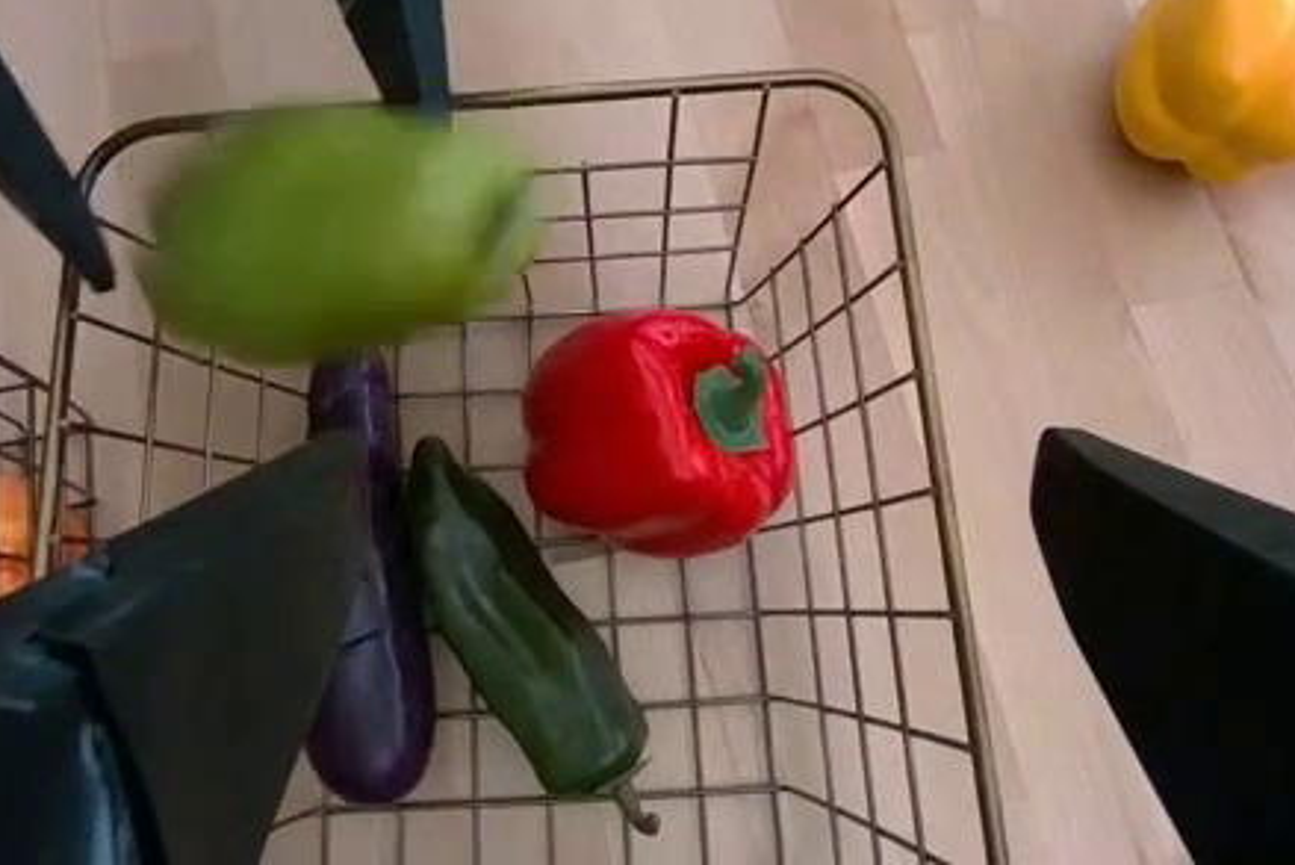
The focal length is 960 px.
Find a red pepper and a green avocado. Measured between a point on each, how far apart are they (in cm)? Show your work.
Red pepper: at (659, 462), depth ≈ 27.2 cm
Green avocado: at (346, 225), depth ≈ 19.4 cm
Difference in the image plane ≈ 8.9 cm
Depth difference = 27.2 - 19.4 = 7.8 cm
Total distance = √(difference in the image plane² + depth difference²) = √(8.9² + 7.8²) = 11.8 cm
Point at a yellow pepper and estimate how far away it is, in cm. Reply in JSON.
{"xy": [1249, 69], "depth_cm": 31.7}
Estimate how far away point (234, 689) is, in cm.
7.8
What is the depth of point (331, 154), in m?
0.197
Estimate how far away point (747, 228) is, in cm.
37.5
